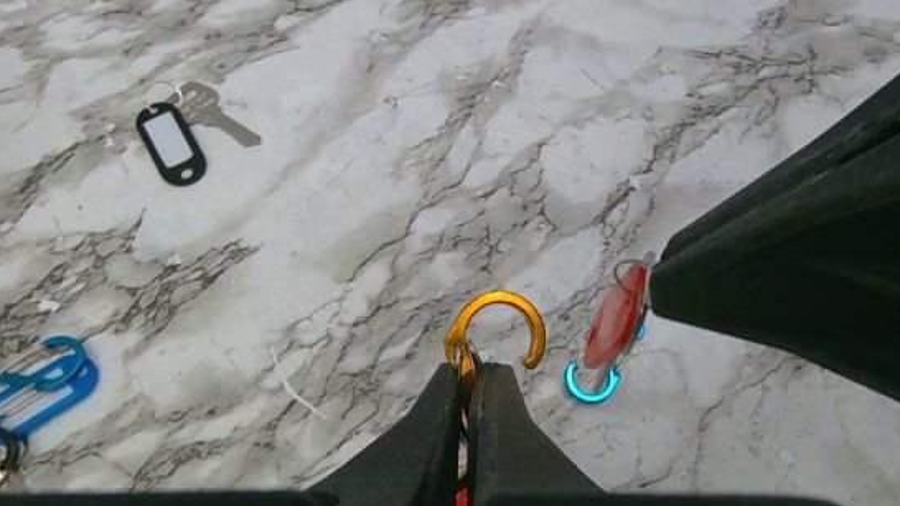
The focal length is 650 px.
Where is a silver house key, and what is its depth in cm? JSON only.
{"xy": [198, 104], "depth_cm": 32.6}
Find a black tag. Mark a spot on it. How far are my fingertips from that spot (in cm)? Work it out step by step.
Where the fingertips would meet: pixel (472, 379), depth ≈ 14.9 cm
Black tag: pixel (173, 149), depth ≈ 31.3 cm
Forward = object depth - fingertip depth = 31.3 - 14.9 = 16.4 cm
Right of the fingertips ≈ -15.4 cm
Down from the fingertips ≈ -9.1 cm
Distance = √(forward² + right² + down²) = √(16.4² + (-15.4)² + (-9.1)²) = 24.3 cm
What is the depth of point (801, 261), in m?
0.110
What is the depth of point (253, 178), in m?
0.313
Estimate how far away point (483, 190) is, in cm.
32.1
